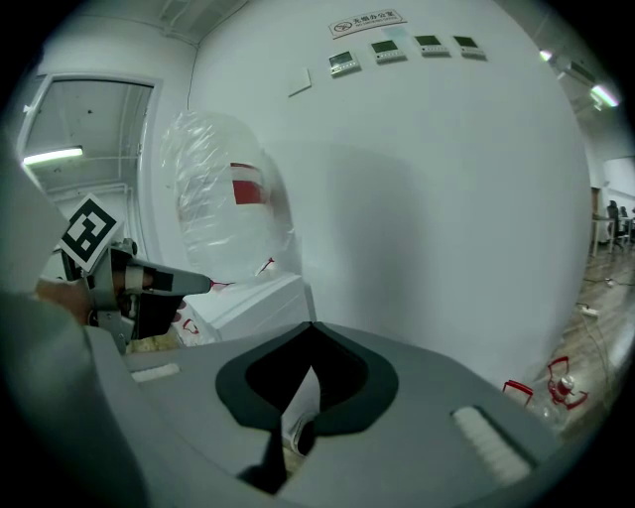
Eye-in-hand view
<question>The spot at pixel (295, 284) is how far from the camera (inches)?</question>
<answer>About 16.2 in.</answer>
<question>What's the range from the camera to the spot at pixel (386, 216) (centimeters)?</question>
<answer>About 32.3 cm.</answer>
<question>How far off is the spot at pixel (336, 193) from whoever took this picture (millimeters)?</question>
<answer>About 362 mm.</answer>
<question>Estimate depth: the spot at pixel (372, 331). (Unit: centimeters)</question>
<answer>About 41.2 cm.</answer>
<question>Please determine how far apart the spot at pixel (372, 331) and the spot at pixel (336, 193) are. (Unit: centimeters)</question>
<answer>About 41.2 cm.</answer>
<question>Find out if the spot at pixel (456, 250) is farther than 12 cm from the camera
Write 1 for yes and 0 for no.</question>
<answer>1</answer>
